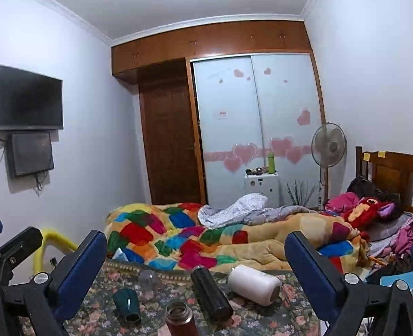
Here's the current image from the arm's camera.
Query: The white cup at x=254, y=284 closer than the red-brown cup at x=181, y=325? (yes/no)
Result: No
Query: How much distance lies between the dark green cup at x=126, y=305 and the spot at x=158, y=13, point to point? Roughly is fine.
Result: 102 inches
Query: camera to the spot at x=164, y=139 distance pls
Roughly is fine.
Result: 122 inches
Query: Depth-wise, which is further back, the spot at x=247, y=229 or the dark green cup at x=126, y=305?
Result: The spot at x=247, y=229
